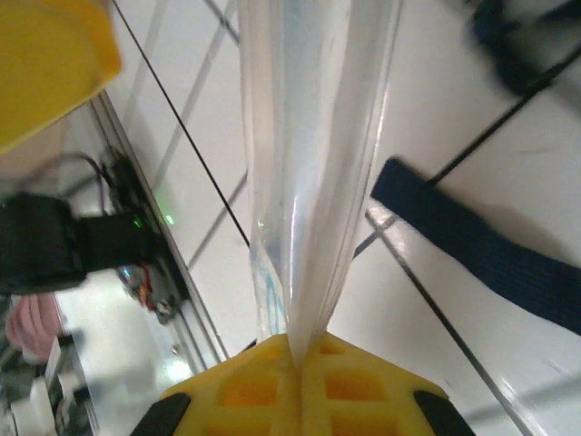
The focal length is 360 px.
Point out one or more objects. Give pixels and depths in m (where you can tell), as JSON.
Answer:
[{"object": "dark blue strap", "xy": [472, 245], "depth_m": 0.162}, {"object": "pack", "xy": [309, 136]}]

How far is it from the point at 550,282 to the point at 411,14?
134mm

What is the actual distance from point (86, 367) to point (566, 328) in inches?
30.67

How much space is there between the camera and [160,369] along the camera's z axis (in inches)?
16.89

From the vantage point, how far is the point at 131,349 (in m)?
0.494

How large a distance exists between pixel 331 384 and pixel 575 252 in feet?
0.406

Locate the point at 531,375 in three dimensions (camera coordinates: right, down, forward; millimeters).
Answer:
(104, 66, 152)

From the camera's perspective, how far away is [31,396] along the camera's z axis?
2.762 ft

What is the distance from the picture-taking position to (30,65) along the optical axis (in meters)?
0.066

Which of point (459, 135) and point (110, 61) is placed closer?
point (110, 61)

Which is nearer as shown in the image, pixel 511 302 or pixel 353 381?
pixel 353 381

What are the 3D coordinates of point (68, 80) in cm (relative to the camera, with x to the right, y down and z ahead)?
(-4.4, -2.8, 7.1)

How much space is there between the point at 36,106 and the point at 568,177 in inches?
6.66

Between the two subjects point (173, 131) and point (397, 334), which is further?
point (173, 131)

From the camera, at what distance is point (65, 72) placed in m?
0.070

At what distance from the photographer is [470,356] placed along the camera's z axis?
170 mm

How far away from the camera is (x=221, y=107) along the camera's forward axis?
0.285 meters

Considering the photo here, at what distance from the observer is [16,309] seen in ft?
2.661
